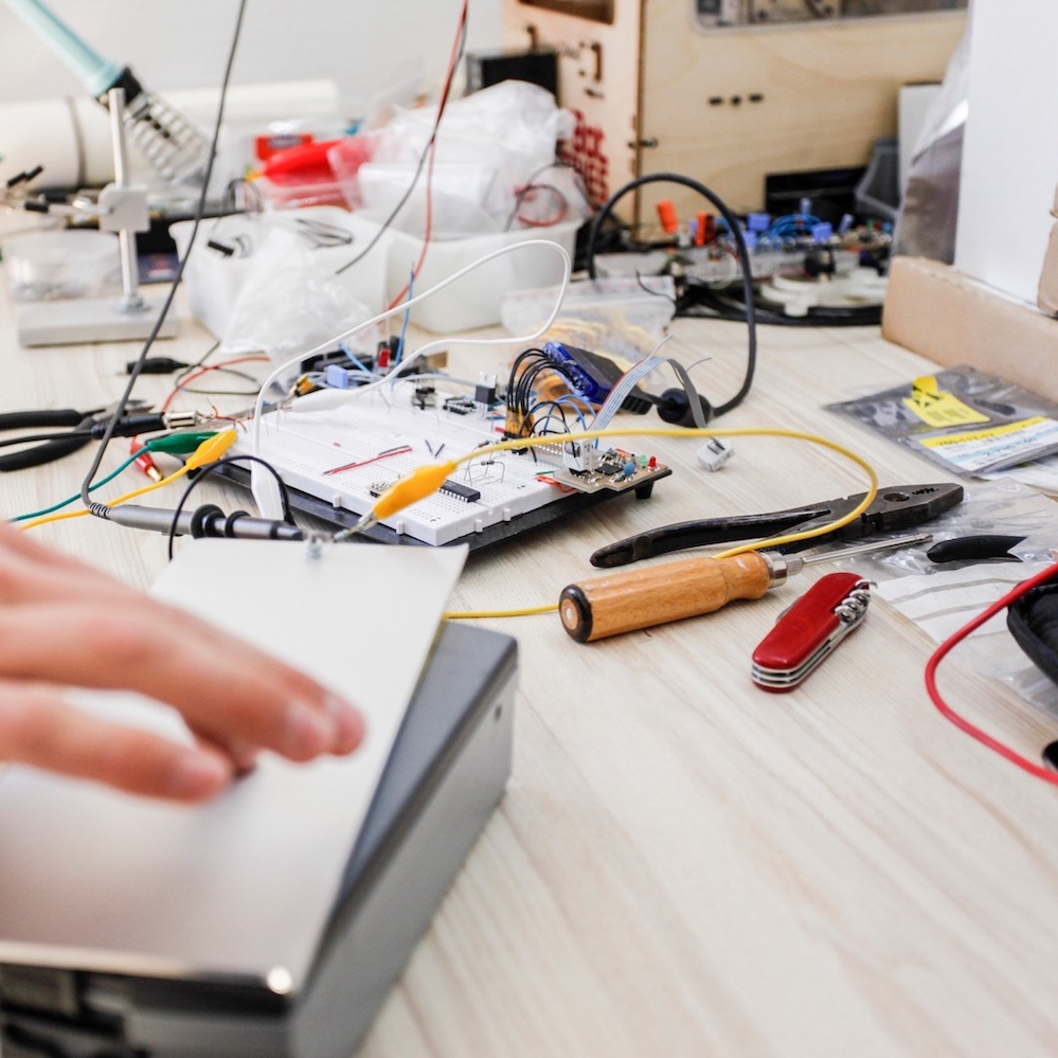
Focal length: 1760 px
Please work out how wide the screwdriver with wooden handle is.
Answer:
Approx. 2.5 cm.
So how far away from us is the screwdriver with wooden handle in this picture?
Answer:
Approx. 78.9 cm.
